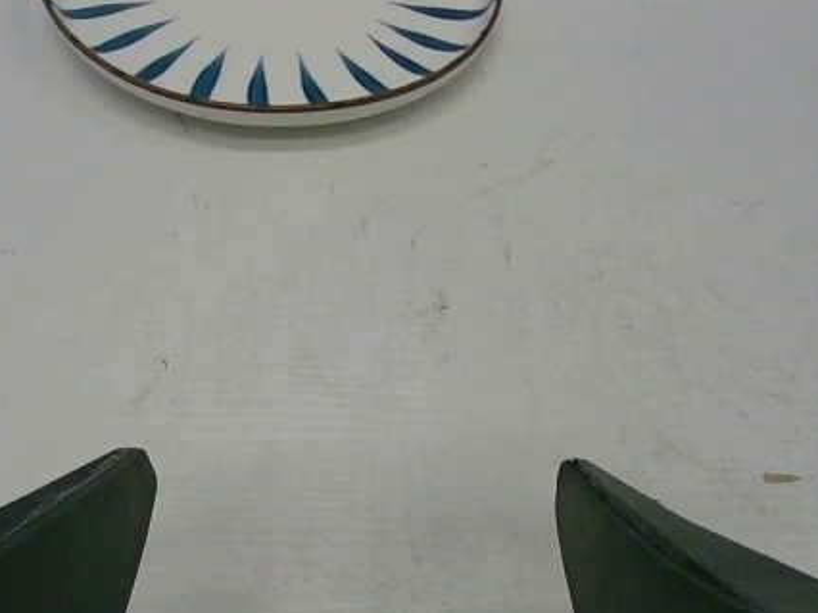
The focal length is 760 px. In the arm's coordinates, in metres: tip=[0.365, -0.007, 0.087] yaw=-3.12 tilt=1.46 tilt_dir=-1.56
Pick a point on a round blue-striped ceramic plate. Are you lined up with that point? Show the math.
Round blue-striped ceramic plate: at (267, 2)
Spot straight below the gripper: (340, 591)
Gap right in the image: about -0.044 m
Gap up in the image: about 0.263 m
Image right, in the arm's axes = (cos(yaw), sin(yaw)) = (cos(-3.12), sin(-3.12)) = (-1.000, -0.022)
Image up, in the arm's axes = (-sin(yaw), cos(yaw)) = (0.022, -1.000)
Move = gap right * image right + gap up * image up = -0.044 * (-1.000, -0.022) + 0.263 * (0.022, -1.000) = (0.050, -0.262) m
New position = tip + move = (0.365, -0.007) + (0.050, -0.262) = (0.415, -0.269) m
Distance to move = sqrt(0.050^2 + (-0.262)^2) = 0.267 m
Lined up (within 0.02 m)? 0.267 >= 0.02, so no
